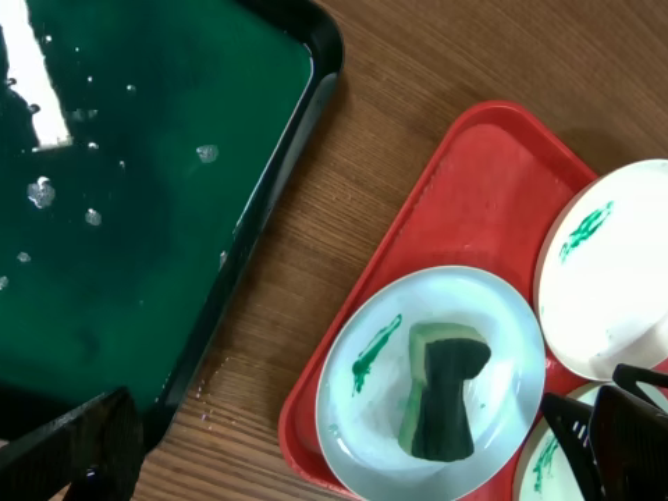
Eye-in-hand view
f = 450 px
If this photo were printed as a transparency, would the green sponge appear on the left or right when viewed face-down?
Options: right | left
left
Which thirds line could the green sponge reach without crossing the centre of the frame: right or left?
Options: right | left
right
